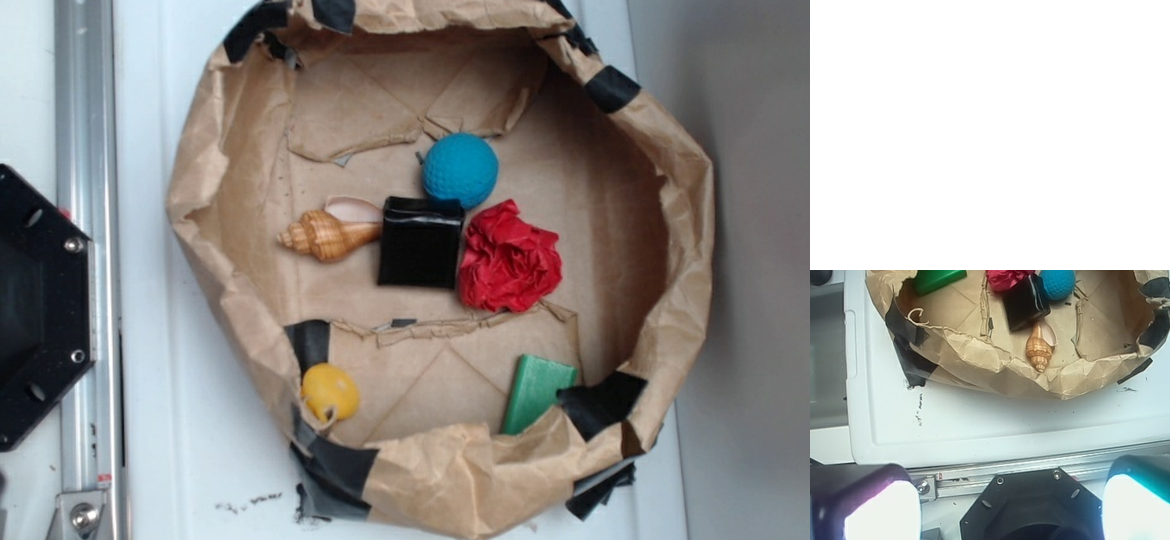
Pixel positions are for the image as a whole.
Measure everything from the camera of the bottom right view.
Question: From the viewpoint of this shot, is the white lid at 1000,424 under 0.5 m away?
Answer: Yep

Question: Determine whether the black box at 1027,302 is positioned at a distance of less than 0.4 m from the camera.
Answer: Yep

Question: Camera distance of the surface at 822,385? A rough figure will do.
Answer: About 0.30 m

Question: Depth estimate for the surface at 837,372, please. A rough figure will do.
Answer: About 0.30 m

Question: For this image, determine the depth of the surface at 973,363. A rough figure will do.
Answer: About 0.18 m

Question: For the log: distance between the surface at 1096,404 and the white lid at 1000,424? A rough figure will do.
Answer: About 0.11 m

Question: From the camera, how far is the surface at 812,278? A rough figure will do.
Answer: About 0.29 m

